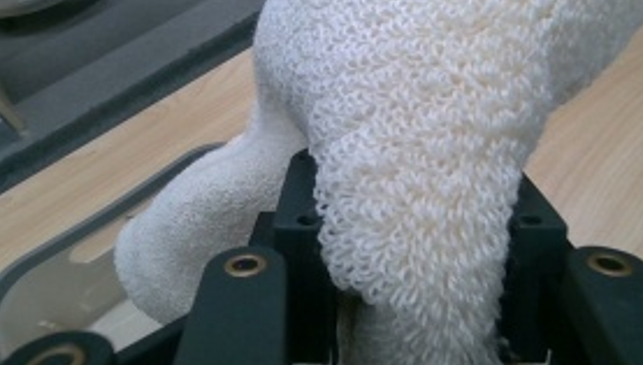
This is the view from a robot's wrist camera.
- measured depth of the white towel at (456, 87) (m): 0.08
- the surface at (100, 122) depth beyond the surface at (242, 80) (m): 0.93
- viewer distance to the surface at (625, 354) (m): 0.06
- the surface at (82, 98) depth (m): 1.46
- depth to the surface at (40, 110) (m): 1.46
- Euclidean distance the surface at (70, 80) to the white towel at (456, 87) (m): 1.65
